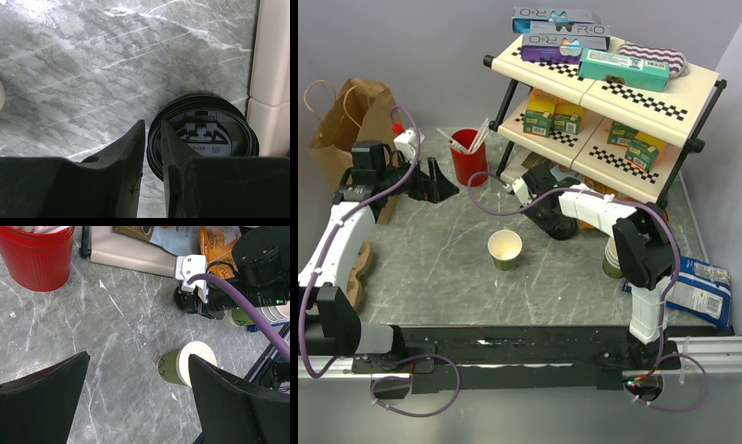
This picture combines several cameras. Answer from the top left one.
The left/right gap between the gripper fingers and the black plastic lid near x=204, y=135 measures 0.044 meters to the right.
